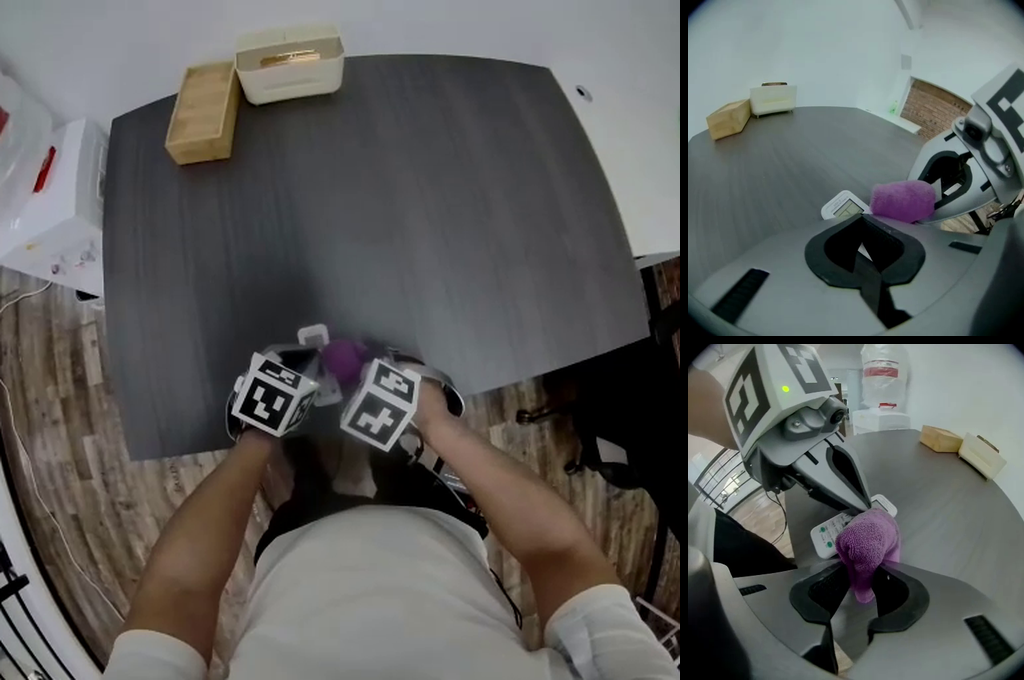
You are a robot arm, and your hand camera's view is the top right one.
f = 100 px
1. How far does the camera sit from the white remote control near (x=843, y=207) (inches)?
4.5 inches.
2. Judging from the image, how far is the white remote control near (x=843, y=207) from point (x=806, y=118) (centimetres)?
42.0 centimetres.
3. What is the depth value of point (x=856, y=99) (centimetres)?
81.0 centimetres.
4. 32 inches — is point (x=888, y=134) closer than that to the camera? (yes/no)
Yes.
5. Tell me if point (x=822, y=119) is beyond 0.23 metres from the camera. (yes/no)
Yes.
